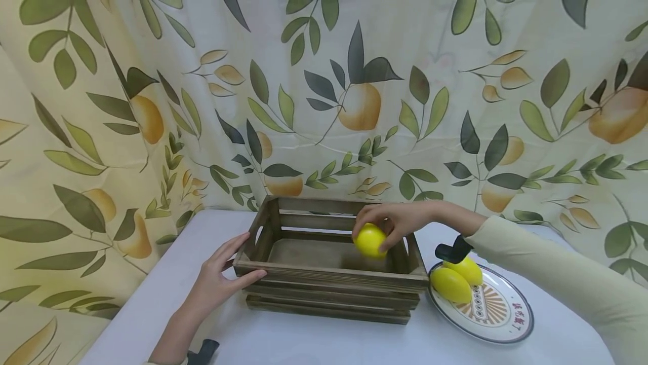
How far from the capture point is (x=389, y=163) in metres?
0.600

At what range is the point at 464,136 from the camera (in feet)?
1.742

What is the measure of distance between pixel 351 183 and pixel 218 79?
0.414 meters

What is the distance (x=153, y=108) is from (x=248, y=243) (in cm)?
40.1

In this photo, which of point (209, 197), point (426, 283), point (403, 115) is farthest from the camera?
point (209, 197)

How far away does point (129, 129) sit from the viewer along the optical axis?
45.1 centimetres

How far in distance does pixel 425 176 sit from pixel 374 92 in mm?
261

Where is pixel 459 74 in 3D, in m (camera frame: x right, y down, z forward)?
(0.278, -0.229, 0.463)

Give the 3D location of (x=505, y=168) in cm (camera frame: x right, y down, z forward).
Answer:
(44.8, -3.6, 56.8)

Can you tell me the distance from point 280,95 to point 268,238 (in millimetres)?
346

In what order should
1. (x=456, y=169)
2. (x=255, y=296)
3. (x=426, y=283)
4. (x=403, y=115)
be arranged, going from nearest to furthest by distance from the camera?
(x=426, y=283)
(x=255, y=296)
(x=403, y=115)
(x=456, y=169)

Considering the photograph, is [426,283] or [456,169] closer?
[426,283]

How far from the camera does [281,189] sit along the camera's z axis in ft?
2.186

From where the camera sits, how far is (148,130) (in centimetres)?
51.4

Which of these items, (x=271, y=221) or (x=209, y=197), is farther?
(x=209, y=197)

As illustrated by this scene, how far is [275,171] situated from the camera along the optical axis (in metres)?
0.641

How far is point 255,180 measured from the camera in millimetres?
685

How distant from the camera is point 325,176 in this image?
2.055ft

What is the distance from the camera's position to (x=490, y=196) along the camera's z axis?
62.4cm

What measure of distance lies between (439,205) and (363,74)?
0.315 meters

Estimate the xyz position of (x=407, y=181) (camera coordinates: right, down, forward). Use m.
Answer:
(0.241, -0.004, 0.624)

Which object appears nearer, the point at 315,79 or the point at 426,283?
the point at 426,283

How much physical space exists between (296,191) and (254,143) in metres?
0.178
